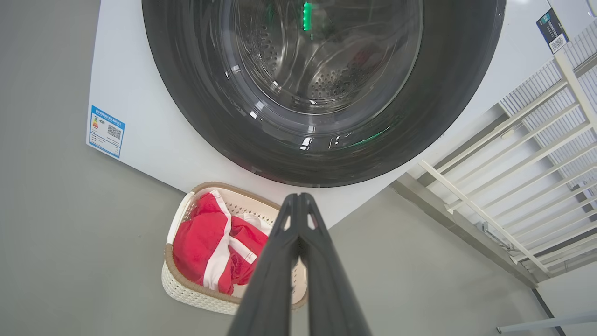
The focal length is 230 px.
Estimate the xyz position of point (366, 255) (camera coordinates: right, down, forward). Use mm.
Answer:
(278, 310, 946)

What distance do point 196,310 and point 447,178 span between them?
181.7 centimetres

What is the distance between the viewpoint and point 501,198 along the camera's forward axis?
169.5cm

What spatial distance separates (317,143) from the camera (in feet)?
1.460

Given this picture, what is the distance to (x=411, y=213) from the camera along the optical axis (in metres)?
1.550

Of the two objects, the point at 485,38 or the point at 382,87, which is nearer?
the point at 485,38

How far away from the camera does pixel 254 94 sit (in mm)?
436

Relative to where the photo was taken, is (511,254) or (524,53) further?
(511,254)

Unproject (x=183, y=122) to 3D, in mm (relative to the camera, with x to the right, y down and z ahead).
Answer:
(-234, -118, 451)

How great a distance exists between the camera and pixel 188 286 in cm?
34.5

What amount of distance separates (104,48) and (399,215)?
148.2 centimetres

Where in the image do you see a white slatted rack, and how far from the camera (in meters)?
[536,154], 1.447 meters

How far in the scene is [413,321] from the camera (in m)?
0.855

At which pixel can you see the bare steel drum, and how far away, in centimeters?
(321, 61), 40.0 centimeters

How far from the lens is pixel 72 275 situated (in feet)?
1.252

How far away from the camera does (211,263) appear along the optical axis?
388 mm

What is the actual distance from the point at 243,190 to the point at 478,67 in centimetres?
49.2

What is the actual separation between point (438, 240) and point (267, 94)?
5.232 feet

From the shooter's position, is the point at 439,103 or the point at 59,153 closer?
the point at 439,103
